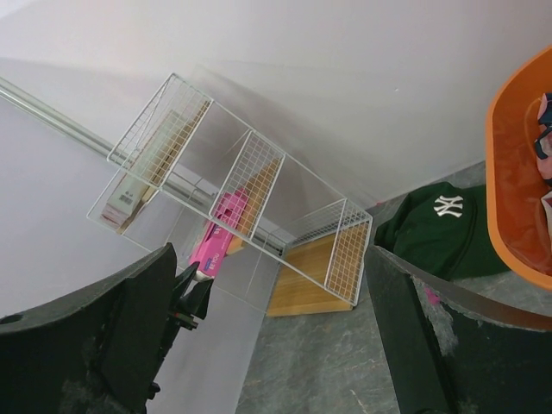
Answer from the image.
Question: Would the gripper have to move left or right to meet the orange tub near column 518, row 230?
Answer: right

Question: In the left-right direction, how far is the dark green cap near column 437, row 232 from the fingers (centimetres)?
Answer: 23.3 cm to the right

Question: What is the depth gap between the gripper fingertips and the orange tub near column 518, row 230, along the approach direction only (centimetres)?
Answer: 10.2 cm

Question: Which direction and how far sideways to align the fingertips with the pink toothpaste box near column 210, row 252 (centimetres)?
Answer: 10.4 cm to the left

Question: What is the remaining forward travel for the fingers to reach the pink toothpaste box near column 210, row 252 (centimetres)?
Answer: 22.8 cm

